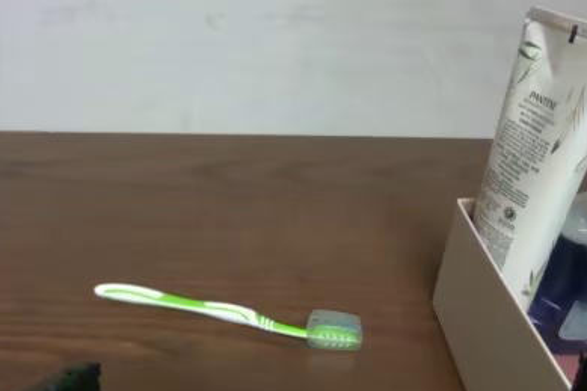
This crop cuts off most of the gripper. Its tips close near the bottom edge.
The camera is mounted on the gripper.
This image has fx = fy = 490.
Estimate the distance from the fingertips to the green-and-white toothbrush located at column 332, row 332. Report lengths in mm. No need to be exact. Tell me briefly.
Roughly 228 mm.

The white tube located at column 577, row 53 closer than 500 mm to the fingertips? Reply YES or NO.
YES

